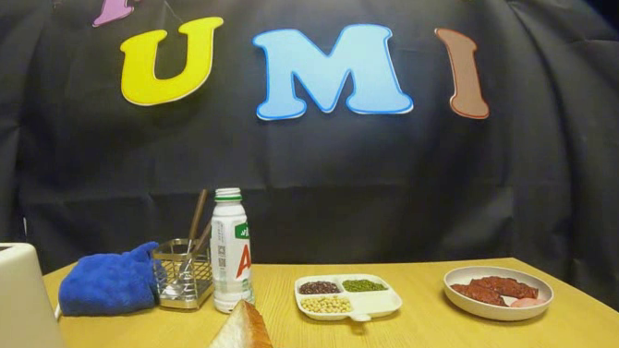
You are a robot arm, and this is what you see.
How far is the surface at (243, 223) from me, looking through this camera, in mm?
410 mm, roughly.

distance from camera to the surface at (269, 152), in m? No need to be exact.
The surface at (269, 152) sits about 0.69 m away.

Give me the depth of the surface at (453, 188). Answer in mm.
The surface at (453, 188) sits about 689 mm away.

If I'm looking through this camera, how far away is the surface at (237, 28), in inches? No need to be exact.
About 29 in.

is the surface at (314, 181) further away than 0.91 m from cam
No

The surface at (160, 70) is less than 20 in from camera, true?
No

